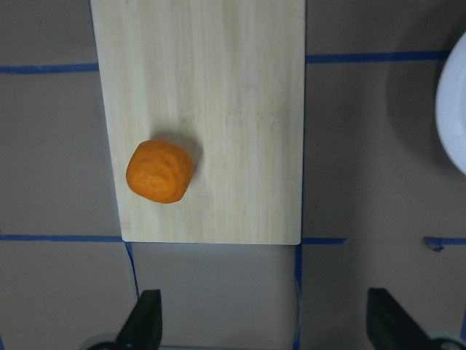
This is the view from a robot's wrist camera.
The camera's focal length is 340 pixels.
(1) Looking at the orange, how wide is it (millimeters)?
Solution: 69 mm
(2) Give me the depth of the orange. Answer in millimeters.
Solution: 360 mm
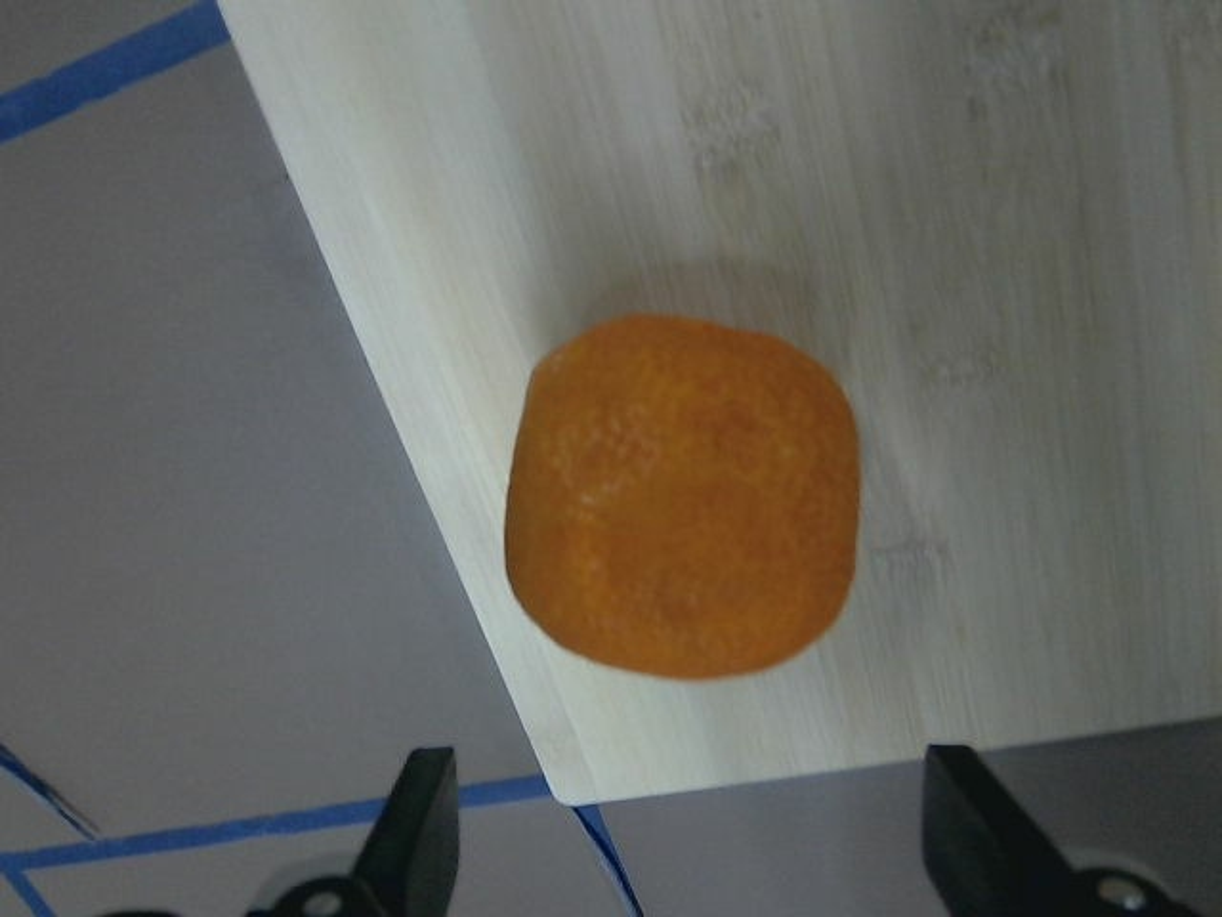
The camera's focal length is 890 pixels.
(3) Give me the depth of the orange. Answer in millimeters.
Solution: 150 mm
